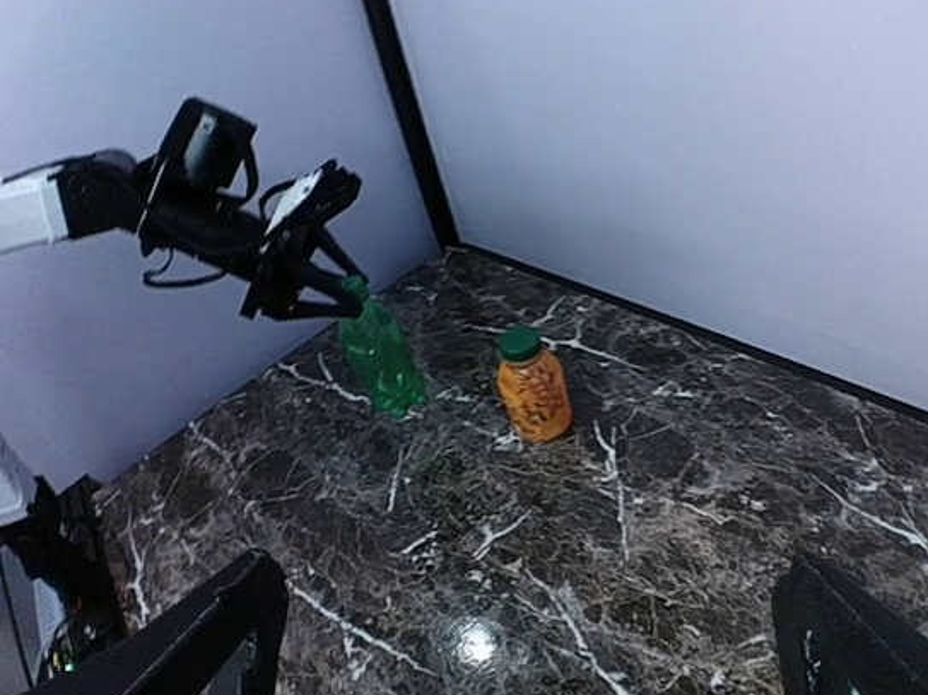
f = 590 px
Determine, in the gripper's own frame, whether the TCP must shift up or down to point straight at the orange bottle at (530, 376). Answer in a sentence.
To aim directly at the orange bottle at (530, 376), the end effector must shift, in its own frame, down.
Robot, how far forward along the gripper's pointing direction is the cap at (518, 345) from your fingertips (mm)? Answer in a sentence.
Along the gripper's pointing direction, the cap at (518, 345) lies ahead of the fingertips by 405 mm.
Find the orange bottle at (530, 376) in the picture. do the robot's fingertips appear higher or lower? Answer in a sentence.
The robot's fingertips are lower in the picture.
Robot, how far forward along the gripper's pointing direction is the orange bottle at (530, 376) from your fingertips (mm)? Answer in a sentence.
Along the gripper's pointing direction, the orange bottle at (530, 376) lies ahead of the fingertips by 396 mm.
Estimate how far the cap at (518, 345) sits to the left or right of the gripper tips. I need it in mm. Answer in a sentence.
For the fingers to line up with the cap at (518, 345), the hand should shift 13 mm to the left.
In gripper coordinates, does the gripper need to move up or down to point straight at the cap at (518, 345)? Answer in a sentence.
In the gripper's frame, pointing straight at the cap at (518, 345) requires the gripper to move down.
